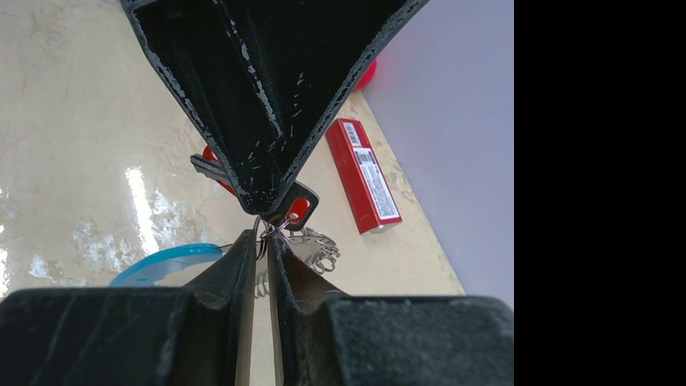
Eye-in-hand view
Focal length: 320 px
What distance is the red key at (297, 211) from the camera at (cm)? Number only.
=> 12.9
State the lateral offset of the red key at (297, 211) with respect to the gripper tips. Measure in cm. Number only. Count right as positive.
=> 1.5
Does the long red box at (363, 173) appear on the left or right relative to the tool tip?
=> right
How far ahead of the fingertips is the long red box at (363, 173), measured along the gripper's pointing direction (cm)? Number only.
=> 25.2
